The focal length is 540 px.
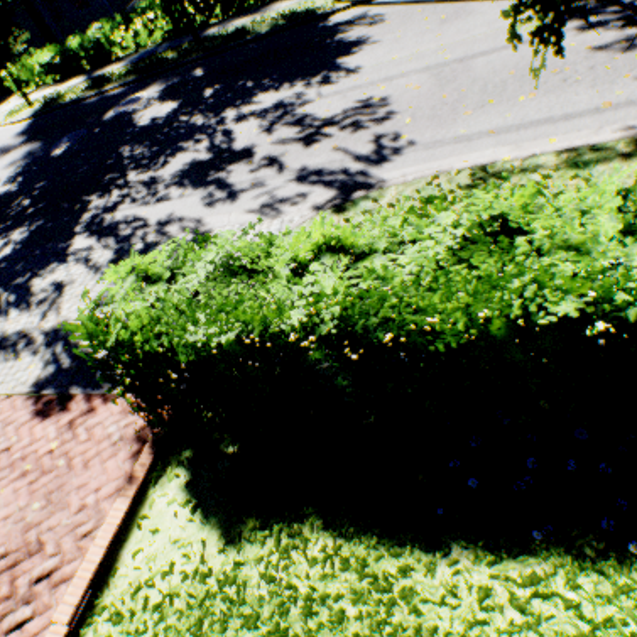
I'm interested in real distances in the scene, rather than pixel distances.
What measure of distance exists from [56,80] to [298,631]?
23838 mm

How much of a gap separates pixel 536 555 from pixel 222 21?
62.7 ft

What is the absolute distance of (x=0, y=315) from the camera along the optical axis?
8.92m

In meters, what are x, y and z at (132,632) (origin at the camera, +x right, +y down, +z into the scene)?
(-1.51, 2.49, 4.46)

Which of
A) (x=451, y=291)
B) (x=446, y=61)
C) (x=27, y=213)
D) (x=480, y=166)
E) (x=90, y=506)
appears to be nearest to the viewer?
(x=451, y=291)

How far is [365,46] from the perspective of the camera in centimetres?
1180

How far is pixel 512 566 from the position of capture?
3950 millimetres

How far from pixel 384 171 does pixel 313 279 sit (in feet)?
14.3

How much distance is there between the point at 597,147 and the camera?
6.76 metres

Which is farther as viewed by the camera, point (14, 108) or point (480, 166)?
point (14, 108)

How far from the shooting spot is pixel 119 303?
16.2 ft

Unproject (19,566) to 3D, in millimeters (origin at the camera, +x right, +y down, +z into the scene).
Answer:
(-2888, 2361, 5140)

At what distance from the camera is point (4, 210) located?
12.6 metres

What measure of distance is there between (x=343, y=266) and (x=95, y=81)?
60.1ft

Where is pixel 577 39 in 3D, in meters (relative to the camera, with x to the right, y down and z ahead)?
(4.10, -4.53, 8.86)

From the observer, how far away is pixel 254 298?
4.34m

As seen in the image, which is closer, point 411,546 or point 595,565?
point 595,565

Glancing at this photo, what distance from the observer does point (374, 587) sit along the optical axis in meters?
4.08

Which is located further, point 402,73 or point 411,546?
point 402,73

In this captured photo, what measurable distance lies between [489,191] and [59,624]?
4887 mm

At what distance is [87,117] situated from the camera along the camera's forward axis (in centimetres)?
1594

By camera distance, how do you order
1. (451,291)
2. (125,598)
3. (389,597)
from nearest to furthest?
(451,291) < (389,597) < (125,598)

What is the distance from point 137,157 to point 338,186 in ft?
20.1
